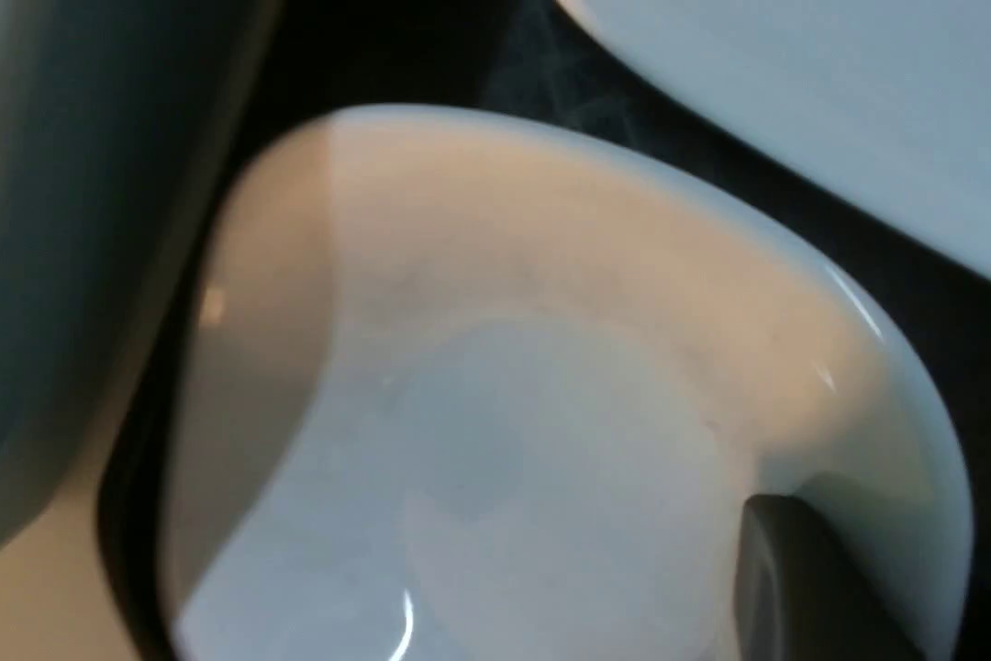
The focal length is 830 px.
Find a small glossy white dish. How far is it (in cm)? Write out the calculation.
Pixel: (528, 354)
Edges: (183, 383), (930, 383)
Apparent size = 930 - 183 = 747 px
Actual size ≈ 11.6 cm
Depth = focal length · actual size / apparent size = 830 · 11.6 / 747 = 12.9 cm
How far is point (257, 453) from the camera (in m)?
0.142
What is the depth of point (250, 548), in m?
0.144
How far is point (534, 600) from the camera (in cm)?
14.0
